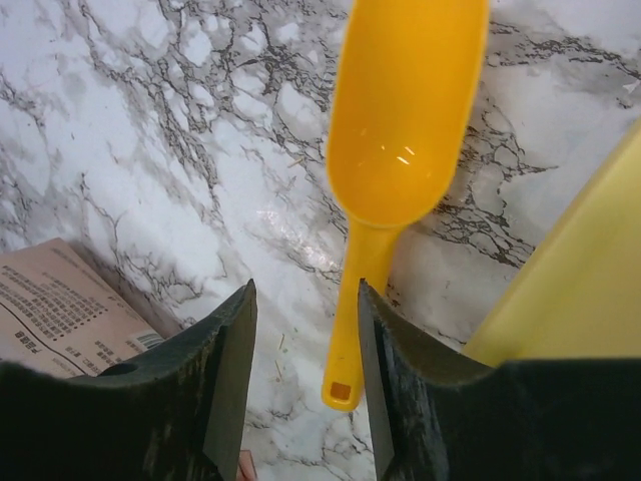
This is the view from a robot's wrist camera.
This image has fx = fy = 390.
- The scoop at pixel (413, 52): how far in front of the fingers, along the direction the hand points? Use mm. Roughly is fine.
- 97 mm
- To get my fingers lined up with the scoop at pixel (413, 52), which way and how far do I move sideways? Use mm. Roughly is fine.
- 47 mm to the right
